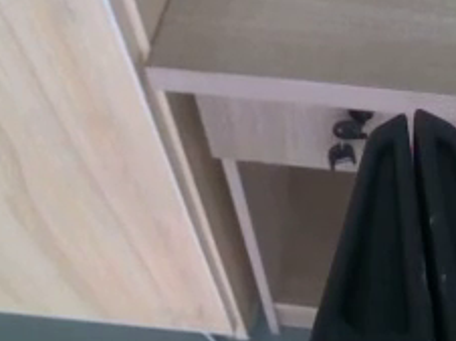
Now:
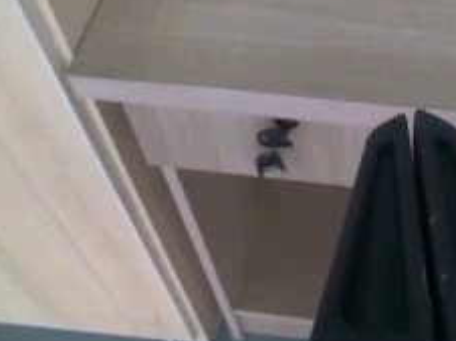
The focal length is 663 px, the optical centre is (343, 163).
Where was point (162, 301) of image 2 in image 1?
[208, 294]
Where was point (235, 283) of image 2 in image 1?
[274, 277]
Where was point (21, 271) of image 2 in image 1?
[68, 264]
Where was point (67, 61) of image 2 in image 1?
[144, 53]
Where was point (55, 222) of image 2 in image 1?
[110, 215]
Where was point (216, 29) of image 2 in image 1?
[288, 20]
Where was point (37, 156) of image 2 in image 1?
[101, 148]
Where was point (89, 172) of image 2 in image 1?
[152, 164]
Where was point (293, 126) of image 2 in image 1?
[365, 116]
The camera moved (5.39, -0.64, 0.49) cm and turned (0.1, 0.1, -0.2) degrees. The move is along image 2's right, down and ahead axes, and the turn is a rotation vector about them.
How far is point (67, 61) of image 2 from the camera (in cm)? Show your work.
Same point in image 1: (144, 53)
Lens distortion: small
With the camera's turn undone = (144, 53) rotated by (-0.1, -0.1, 0.2) degrees = (143, 53)
Disparity in x = 143 - 67 = 76 px
Pixels from centre = 143 - 343 = -200 px
Depth = (focal length × move right - pixels from centre × move ahead) / disparity = (663 × 5.39 - (-200) × 0.49) / 76 = (3573.57 - (-98)) / 76 = 3671.57 / 76 = 48.3 cm
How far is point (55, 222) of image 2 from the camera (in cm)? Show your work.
Same point in image 1: (110, 215)
Lens distortion: small
With the camera's turn undone = (110, 215) rotated by (-0.1, -0.1, 0.2) degrees = (108, 215)
Disparity in x = 108 - 55 = 53 px
Pixels from centre = 108 - 343 = -235 px
Depth = (focal length × move right - pixels from centre × move ahead) / disparity = (663 × 5.39 - (-235) × 0.49) / 53 = (3573.57 - (-115.15)) / 53 = 3688.72 / 53 = 69.6 cm
